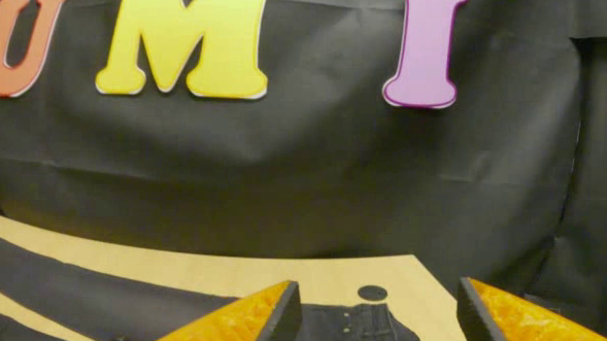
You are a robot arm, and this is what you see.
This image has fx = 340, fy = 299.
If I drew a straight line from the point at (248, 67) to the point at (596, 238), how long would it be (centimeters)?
95.0
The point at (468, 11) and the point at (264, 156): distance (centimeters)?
53.3
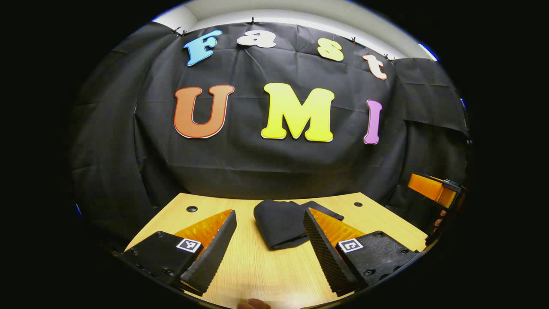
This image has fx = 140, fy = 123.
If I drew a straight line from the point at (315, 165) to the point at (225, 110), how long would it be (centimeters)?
52.5
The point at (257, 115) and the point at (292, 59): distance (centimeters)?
37.2
